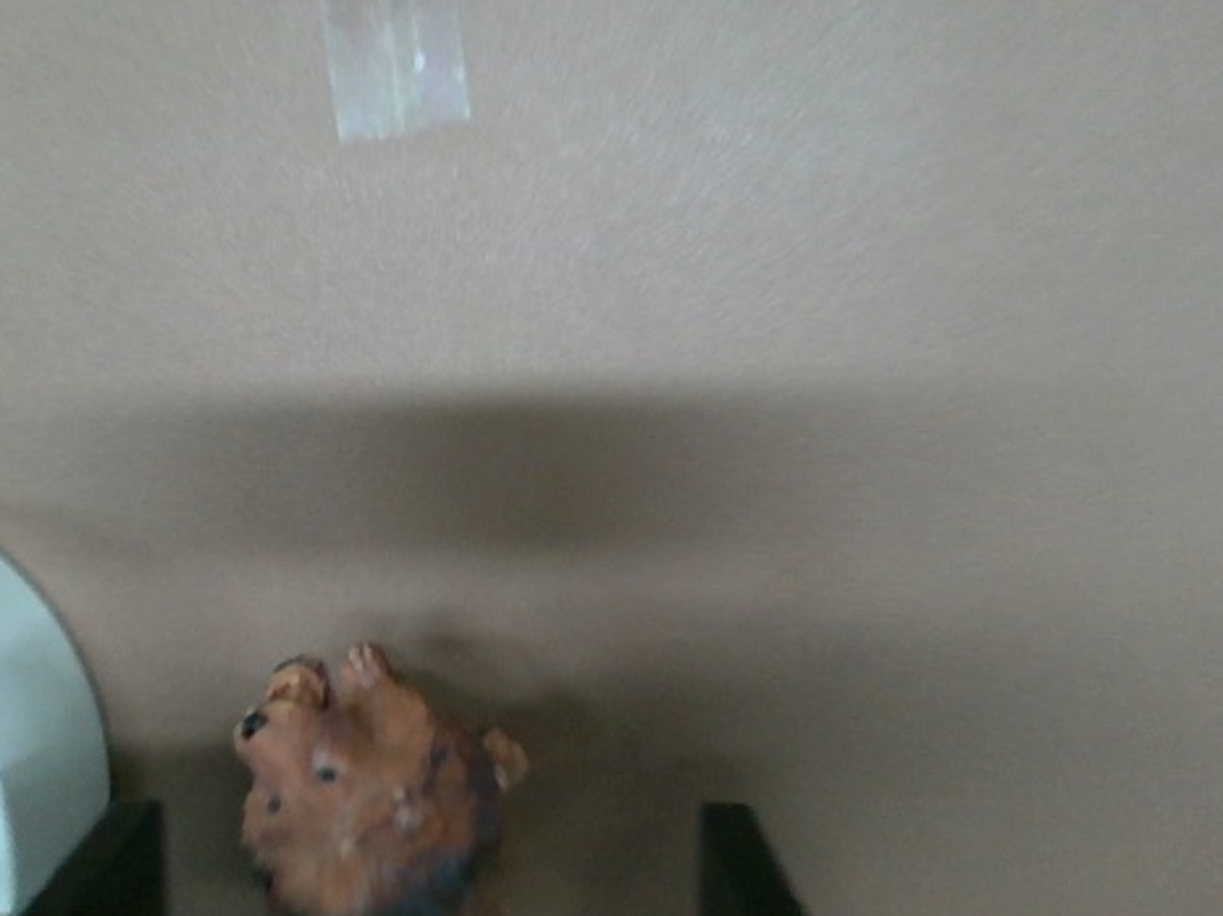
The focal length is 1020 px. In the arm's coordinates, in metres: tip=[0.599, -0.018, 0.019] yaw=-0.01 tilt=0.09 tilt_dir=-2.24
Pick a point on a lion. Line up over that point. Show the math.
Lion: at (379, 849)
Going straight down, the gripper lands at: (432, 834)
Offset right in the image ≈ -0.003 m
Offset up in the image ≈ 0.017 m
Image right, in the arm's axes = (cos(yaw), sin(yaw)) = (cos(-0.01), sin(-0.01)) = (1.000, -0.010)
Image up, in the arm's axes = (-sin(yaw), cos(yaw)) = (0.010, 1.000)
Move = offset right × image right + offset up × image up = -0.003 × (1.000, -0.010) + 0.017 × (0.010, 1.000) = (-0.003, 0.017) m
Target = tip + move = (0.599, -0.018) + (-0.003, 0.017) = (0.596, -0.001) m
Distance to move = √((-0.003)² + 0.017²) = 0.017 m
Lined up to begin with (within 0.02 m)? 0.017 < 0.02, so yes
